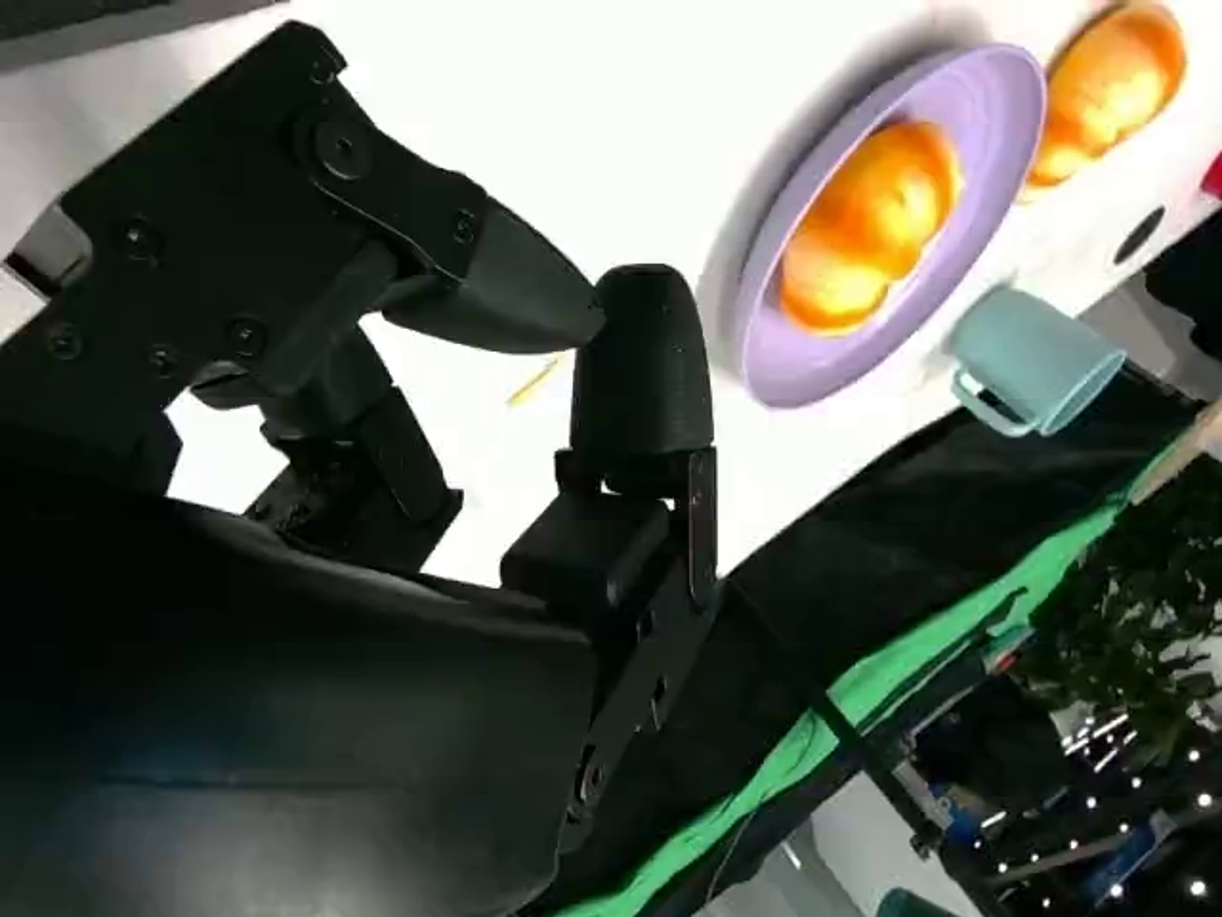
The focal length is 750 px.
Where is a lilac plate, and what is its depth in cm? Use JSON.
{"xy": [982, 94], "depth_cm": 34.4}
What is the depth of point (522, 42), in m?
0.21
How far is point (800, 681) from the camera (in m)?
0.90
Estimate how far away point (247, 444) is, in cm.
24.6
